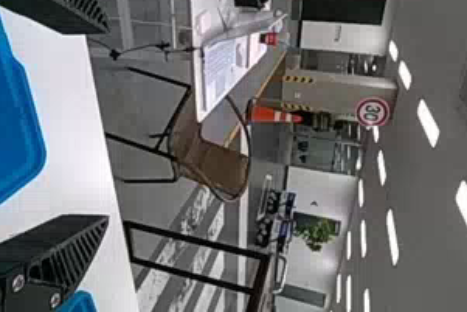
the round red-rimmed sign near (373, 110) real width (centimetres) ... 46
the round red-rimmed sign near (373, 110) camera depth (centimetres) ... 473
